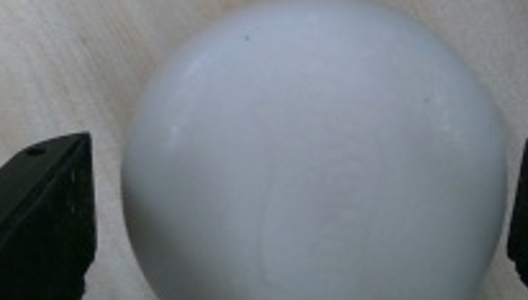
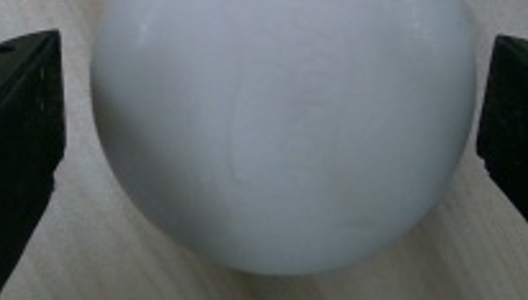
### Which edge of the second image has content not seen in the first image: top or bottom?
Bottom

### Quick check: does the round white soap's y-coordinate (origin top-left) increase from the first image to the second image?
No

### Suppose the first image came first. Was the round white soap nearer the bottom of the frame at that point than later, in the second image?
Yes

